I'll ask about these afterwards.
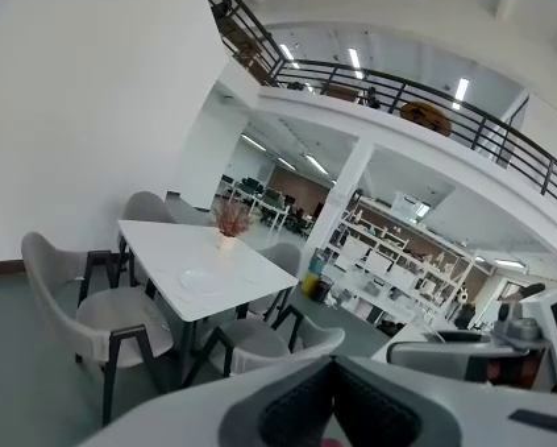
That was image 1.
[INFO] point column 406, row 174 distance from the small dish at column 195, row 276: 3.96 metres
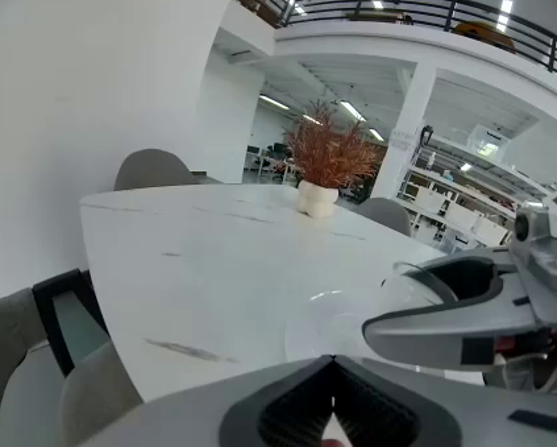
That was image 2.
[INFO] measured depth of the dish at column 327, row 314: 0.18 metres
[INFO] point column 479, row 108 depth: 1.90 metres
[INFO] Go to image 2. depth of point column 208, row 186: 0.58 metres
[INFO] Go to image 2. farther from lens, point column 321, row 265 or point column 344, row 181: point column 344, row 181
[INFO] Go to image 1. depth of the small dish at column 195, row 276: 0.73 metres
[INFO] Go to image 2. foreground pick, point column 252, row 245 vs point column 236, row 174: point column 252, row 245
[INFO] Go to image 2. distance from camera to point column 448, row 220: 1.73 metres
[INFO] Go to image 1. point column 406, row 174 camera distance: 3.35 metres
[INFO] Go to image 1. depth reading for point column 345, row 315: 2.48 metres
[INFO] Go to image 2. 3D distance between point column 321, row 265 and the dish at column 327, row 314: 0.10 metres
